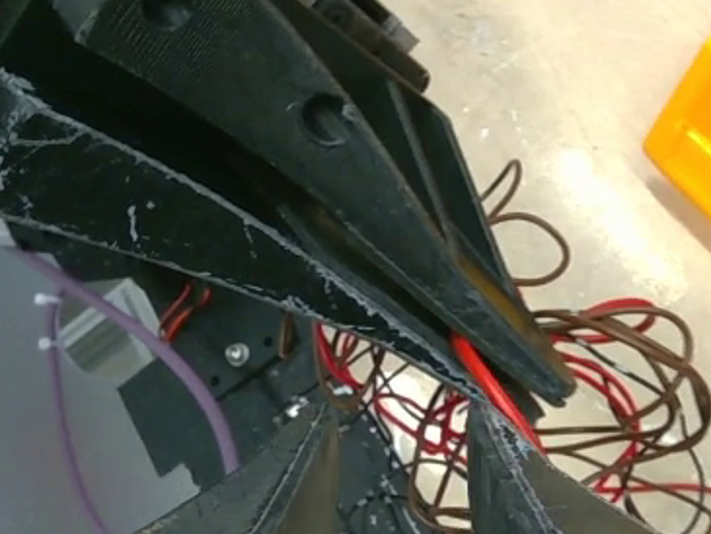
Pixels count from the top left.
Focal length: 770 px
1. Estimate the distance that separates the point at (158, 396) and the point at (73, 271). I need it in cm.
10.2 centimetres
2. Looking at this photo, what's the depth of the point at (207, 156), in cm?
14.1 centimetres
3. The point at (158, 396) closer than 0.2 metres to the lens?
nope
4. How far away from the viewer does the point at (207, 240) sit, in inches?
5.6 inches
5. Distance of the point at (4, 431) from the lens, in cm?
50.2 centimetres
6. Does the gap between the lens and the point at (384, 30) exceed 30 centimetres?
nope
